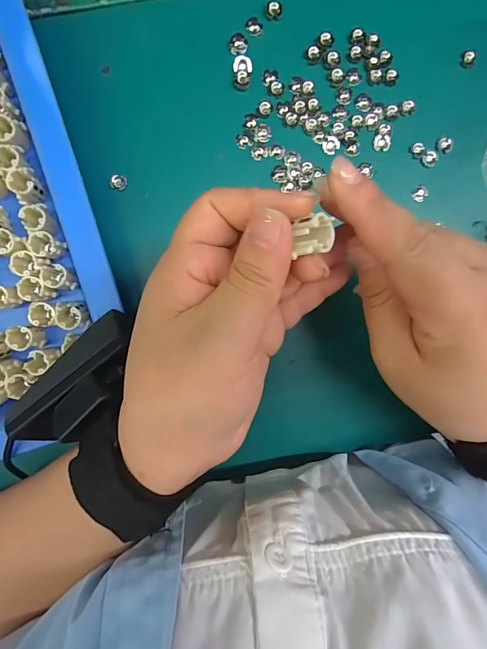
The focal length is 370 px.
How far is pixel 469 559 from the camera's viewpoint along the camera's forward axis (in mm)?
146

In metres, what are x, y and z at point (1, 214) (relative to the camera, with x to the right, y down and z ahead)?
(-0.137, -0.062, 0.210)

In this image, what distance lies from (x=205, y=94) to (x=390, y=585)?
271 mm

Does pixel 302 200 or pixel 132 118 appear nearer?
pixel 302 200

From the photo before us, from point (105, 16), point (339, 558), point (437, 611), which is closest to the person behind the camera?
point (437, 611)

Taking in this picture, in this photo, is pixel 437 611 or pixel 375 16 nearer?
pixel 437 611

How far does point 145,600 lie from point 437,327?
5.82 inches

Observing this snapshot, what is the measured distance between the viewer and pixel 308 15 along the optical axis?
0.760ft

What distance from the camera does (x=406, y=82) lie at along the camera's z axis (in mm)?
238

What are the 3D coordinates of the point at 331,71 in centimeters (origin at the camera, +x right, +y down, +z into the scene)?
(5.5, -15.9, 23.3)

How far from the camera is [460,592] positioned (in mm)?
135

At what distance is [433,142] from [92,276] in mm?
229

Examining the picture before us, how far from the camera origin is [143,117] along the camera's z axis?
0.769 ft

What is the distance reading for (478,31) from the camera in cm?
23.1

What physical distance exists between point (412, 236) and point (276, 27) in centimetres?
18.7

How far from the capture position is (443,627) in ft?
0.41

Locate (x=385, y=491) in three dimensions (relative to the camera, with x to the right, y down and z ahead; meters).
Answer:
(0.079, 0.092, 0.204)

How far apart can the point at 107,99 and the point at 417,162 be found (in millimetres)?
202

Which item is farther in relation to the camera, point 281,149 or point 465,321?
point 281,149

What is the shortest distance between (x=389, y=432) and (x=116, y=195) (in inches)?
9.56

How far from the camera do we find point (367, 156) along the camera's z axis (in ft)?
0.79

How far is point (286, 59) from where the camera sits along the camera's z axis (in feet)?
0.77

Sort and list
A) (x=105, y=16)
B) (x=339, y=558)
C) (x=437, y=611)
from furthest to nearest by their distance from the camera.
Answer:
1. (x=105, y=16)
2. (x=339, y=558)
3. (x=437, y=611)
